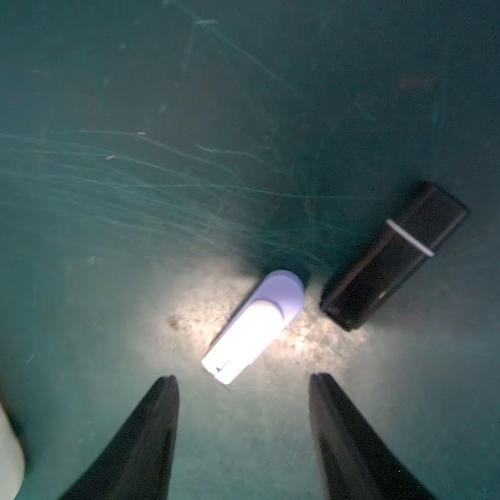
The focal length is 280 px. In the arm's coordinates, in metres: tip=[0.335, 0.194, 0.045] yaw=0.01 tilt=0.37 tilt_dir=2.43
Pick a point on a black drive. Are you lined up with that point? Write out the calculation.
Black drive: at (396, 256)
Going straight down, the gripper lands at: (257, 347)
Offset right in the image ≈ 0.049 m
Offset up in the image ≈ 0.044 m
Image right, in the arm's axes = (cos(yaw), sin(yaw)) = (cos(0.01), sin(0.01)) = (1.000, 0.010)
Image up, in the arm's axes = (-sin(yaw), cos(yaw)) = (-0.010, 1.000)
Move = offset right × image right + offset up × image up = 0.049 × (1.000, 0.010) + 0.044 × (-0.010, 1.000) = (0.049, 0.044) m
New position = tip + move = (0.335, 0.194) + (0.049, 0.044) = (0.384, 0.238) m
Distance to move = √(0.049² + 0.044²) = 0.066 m
Lined up (within 0.02 m)? 0.066 ≥ 0.02, so no
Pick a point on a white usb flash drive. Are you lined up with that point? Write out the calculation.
White usb flash drive: at (252, 327)
Going straight down, the gripper lands at: (257, 347)
Offset right in the image ≈ -0.002 m
Offset up in the image ≈ 0.009 m
Image right, in the arm's axes = (cos(yaw), sin(yaw)) = (cos(0.01), sin(0.01)) = (1.000, 0.010)
Image up, in the arm's axes = (-sin(yaw), cos(yaw)) = (-0.010, 1.000)
Move = offset right × image right + offset up × image up = -0.002 × (1.000, 0.010) + 0.009 × (-0.010, 1.000) = (-0.002, 0.009) m
New position = tip + move = (0.335, 0.194) + (-0.002, 0.009) = (0.333, 0.203) m
Distance to move = √((-0.002)² + 0.009²) = 0.009 m
Lined up (within 0.02 m)? 0.009 < 0.02, so yes
